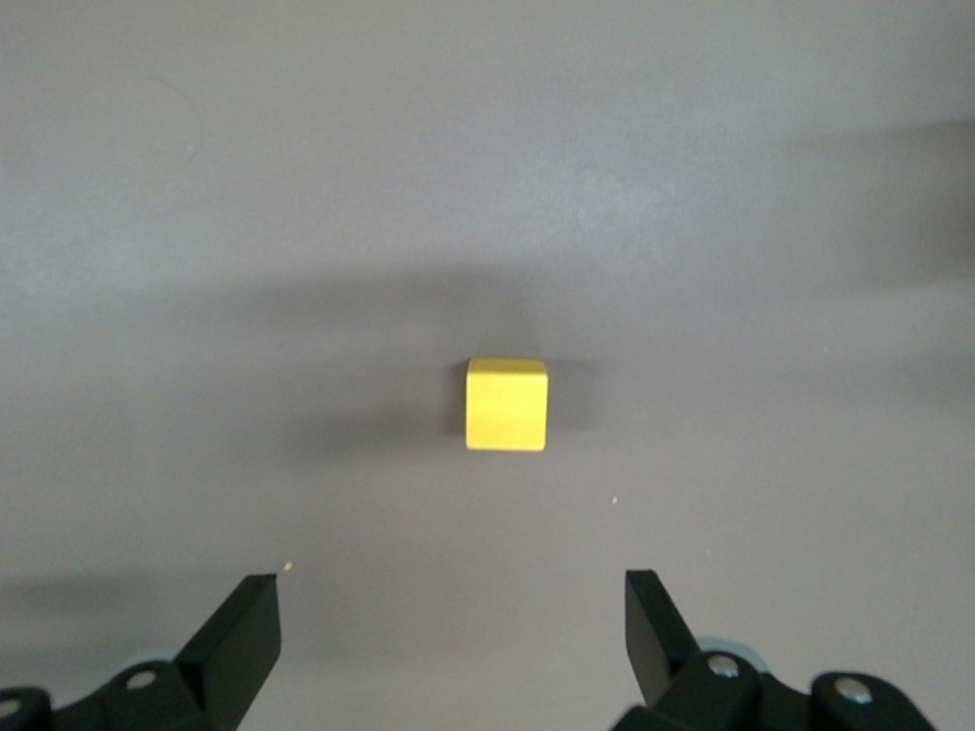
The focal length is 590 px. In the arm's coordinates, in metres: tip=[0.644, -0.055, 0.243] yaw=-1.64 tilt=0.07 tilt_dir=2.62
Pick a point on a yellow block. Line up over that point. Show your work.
Yellow block: at (506, 387)
Where the gripper would land: (480, 403)
Offset right in the image: about 0.016 m
Offset up in the image: about 0.010 m
Image right, in the arm's axes = (cos(yaw), sin(yaw)) = (cos(-1.64), sin(-1.64)) = (-0.069, -0.998)
Image up, in the arm's axes = (-sin(yaw), cos(yaw)) = (0.998, -0.069)
Move = offset right * image right + offset up * image up = 0.016 * (-0.069, -0.998) + 0.010 * (0.998, -0.069) = (0.009, -0.017) m
New position = tip + move = (0.644, -0.055) + (0.009, -0.017) = (0.653, -0.072) m
Distance to move = sqrt(0.009^2 + (-0.017)^2) = 0.019 m
Already lined up (within 0.02 m)? 0.019 < 0.02, so yes
